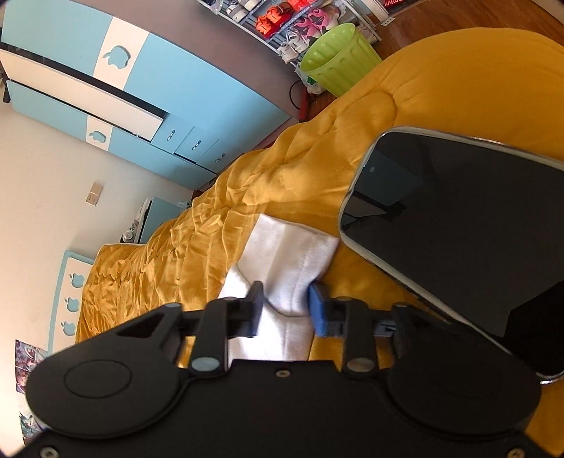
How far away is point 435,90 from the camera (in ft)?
0.42

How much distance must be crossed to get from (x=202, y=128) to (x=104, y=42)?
74.2 centimetres

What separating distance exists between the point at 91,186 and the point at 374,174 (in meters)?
2.01

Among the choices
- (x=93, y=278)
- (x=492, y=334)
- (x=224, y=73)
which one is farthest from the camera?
(x=93, y=278)

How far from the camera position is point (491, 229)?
7.4cm

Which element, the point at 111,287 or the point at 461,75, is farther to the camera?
the point at 111,287

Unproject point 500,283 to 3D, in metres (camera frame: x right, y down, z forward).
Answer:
(0.075, 0.020, 0.066)

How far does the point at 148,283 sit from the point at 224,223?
38.5cm

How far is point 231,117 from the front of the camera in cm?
124.9

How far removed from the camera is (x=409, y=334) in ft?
0.21

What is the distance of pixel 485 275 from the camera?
72 mm

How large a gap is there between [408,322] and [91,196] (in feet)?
6.64

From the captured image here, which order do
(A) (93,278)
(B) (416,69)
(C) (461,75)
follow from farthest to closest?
(A) (93,278) > (B) (416,69) > (C) (461,75)

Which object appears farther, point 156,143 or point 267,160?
point 156,143

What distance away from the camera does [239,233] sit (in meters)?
0.25

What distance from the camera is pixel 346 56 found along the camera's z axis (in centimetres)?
72.3

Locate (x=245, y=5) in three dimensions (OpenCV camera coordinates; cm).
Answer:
(-18.2, -106.1, 91.4)

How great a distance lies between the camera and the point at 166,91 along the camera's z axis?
1.07 m

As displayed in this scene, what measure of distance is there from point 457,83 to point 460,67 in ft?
0.06

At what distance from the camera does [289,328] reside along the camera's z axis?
12.9 centimetres

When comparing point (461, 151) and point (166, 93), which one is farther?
point (166, 93)

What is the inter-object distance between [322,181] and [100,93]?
146.8 cm

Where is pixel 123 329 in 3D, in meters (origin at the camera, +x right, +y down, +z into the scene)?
(-0.050, 0.033, 0.067)
